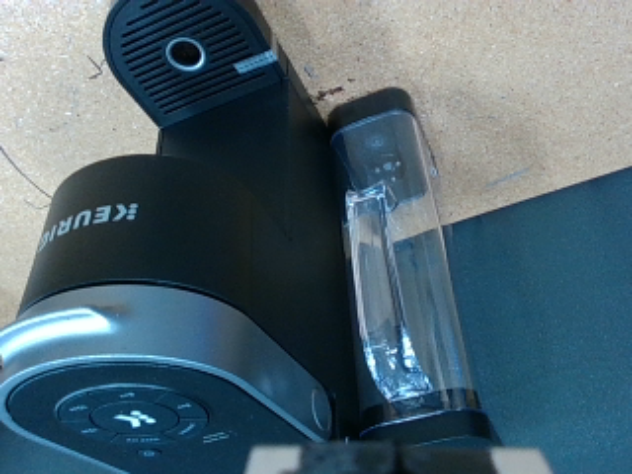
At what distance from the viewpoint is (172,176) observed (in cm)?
29.7

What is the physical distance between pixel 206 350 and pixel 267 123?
0.789 ft

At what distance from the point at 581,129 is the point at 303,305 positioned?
36.8cm

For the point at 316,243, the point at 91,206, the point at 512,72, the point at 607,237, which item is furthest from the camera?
the point at 607,237

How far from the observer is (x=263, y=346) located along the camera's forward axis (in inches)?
11.27

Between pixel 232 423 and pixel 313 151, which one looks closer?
pixel 232 423

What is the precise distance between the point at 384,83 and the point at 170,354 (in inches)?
13.70

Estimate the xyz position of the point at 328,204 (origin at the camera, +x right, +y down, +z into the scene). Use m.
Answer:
(0.002, -0.025, 0.471)

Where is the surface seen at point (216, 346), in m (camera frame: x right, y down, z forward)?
(-0.046, 0.047, 0.255)

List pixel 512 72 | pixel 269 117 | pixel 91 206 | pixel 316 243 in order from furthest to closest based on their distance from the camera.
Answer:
pixel 512 72
pixel 269 117
pixel 316 243
pixel 91 206

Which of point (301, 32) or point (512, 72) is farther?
point (512, 72)

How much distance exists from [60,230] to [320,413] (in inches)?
6.42

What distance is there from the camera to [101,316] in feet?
0.780

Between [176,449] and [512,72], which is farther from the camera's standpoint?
[512,72]

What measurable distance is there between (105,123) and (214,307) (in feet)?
1.091

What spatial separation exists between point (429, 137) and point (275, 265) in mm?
293

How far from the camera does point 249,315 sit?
0.283m

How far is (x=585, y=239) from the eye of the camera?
23.74 inches

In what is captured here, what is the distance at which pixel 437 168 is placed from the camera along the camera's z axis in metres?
0.603

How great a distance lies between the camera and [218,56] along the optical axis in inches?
17.85

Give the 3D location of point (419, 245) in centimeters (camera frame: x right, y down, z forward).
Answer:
(6.5, 0.7, 42.2)

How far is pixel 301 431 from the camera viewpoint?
310 millimetres

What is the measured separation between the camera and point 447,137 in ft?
1.875
